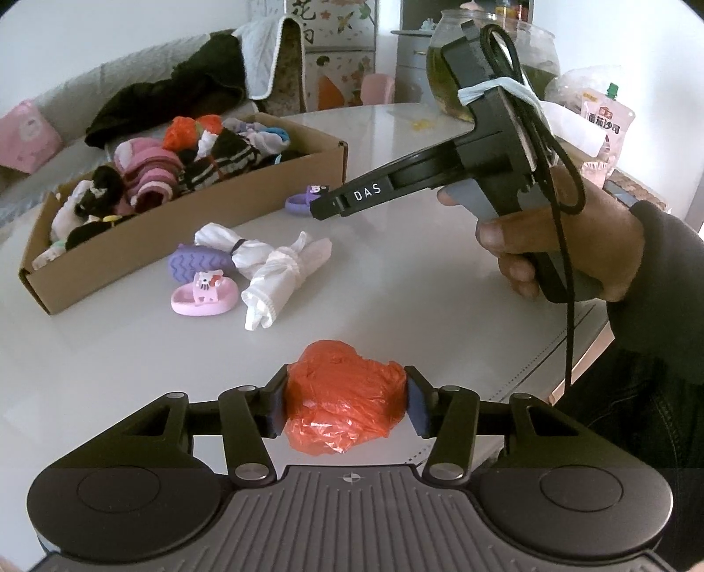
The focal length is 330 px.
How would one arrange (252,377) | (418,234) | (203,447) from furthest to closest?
(418,234) → (252,377) → (203,447)

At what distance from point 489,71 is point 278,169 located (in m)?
0.194

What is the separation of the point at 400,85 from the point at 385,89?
0.521 feet

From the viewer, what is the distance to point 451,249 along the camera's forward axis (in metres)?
0.250

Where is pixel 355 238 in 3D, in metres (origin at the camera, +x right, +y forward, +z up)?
(0.003, 0.258, 0.050)

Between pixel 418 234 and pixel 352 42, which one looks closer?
pixel 418 234

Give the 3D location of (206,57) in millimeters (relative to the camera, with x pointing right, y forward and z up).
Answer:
(-563, 929, 945)

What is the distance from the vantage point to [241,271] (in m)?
0.209

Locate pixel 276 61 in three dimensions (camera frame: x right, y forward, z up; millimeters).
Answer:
(-263, 914, 841)

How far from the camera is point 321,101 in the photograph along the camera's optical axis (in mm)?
1337

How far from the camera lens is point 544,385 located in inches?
6.34

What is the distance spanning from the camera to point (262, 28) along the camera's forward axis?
33.41 inches

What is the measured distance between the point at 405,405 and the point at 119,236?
230mm

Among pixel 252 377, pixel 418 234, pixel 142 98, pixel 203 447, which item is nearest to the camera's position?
pixel 203 447

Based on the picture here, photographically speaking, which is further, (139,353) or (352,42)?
(352,42)

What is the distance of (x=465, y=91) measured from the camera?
0.131 meters

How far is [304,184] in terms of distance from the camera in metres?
0.290

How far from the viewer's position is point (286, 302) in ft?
0.675

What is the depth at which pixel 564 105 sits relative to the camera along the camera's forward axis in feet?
1.358

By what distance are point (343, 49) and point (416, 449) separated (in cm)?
164.2

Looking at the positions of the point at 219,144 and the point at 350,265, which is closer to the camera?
the point at 350,265

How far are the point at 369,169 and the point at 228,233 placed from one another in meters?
0.207

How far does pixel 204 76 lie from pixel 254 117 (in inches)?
33.51
